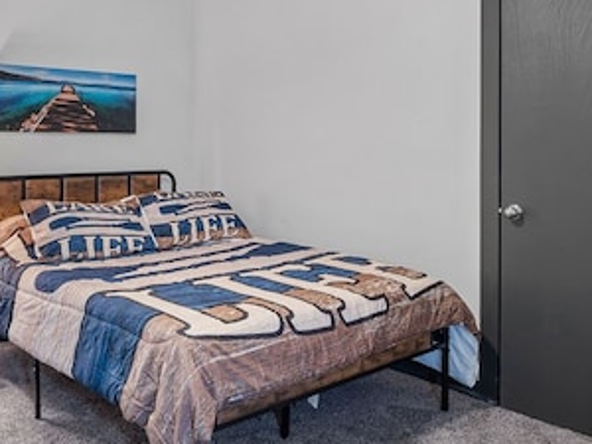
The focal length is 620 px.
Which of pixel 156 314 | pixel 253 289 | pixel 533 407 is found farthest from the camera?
pixel 533 407

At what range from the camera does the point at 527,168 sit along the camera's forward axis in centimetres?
331

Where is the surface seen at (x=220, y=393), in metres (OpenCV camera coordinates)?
(-0.27, 0.57, 2.16)

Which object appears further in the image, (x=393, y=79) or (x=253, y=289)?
(x=393, y=79)

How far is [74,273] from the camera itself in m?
3.01

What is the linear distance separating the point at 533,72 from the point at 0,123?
3.10 meters

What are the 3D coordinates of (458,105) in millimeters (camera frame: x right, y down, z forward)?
(850, -638, 3514)

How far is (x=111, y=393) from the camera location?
2.40 meters

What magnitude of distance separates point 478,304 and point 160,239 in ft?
5.90

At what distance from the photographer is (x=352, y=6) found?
388cm

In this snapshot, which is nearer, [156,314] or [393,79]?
[156,314]

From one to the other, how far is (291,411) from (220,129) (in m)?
2.34

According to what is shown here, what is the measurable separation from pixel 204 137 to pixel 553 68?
2.60m

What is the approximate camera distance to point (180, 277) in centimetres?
303

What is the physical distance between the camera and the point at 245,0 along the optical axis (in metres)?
4.47

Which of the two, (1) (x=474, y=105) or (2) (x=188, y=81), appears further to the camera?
(2) (x=188, y=81)

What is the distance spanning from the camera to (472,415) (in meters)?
3.38

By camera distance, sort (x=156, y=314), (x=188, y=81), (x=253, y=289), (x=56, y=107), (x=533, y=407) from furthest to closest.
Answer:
(x=188, y=81), (x=56, y=107), (x=533, y=407), (x=253, y=289), (x=156, y=314)

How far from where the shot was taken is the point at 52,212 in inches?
134

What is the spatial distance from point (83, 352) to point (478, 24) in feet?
8.39

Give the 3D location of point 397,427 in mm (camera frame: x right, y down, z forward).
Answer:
(446, 948, 3185)

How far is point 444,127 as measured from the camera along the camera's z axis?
11.7 feet

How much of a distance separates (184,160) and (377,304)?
2591 mm
